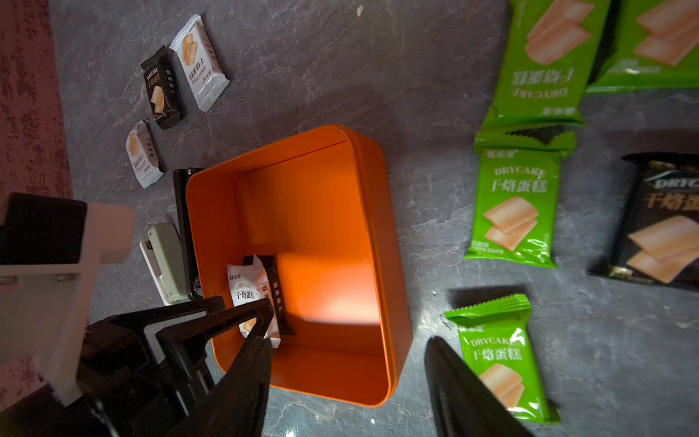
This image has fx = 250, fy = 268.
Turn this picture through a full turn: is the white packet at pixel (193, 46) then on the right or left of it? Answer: Left
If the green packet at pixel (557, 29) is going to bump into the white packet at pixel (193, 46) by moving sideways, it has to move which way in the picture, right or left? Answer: Left
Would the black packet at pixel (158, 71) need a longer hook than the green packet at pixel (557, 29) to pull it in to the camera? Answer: Yes
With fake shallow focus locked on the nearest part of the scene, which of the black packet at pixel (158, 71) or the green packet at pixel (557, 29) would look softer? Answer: The black packet
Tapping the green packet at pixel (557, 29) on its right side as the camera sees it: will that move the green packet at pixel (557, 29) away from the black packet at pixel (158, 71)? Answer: No
